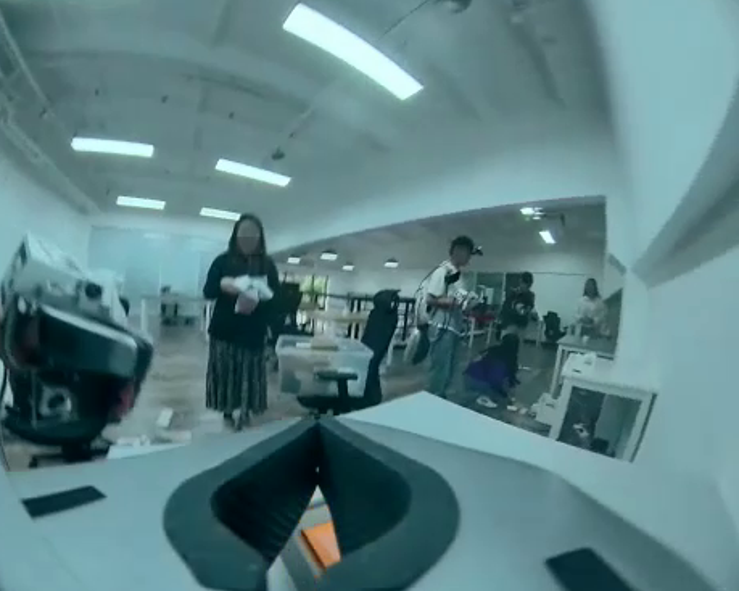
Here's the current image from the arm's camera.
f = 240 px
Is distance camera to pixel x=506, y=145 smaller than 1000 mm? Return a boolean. false
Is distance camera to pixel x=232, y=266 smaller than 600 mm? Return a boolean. false
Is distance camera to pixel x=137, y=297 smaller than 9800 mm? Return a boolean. true
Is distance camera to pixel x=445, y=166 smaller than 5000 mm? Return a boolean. true
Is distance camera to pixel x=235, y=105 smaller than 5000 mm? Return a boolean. true
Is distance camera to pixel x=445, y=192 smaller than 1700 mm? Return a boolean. false
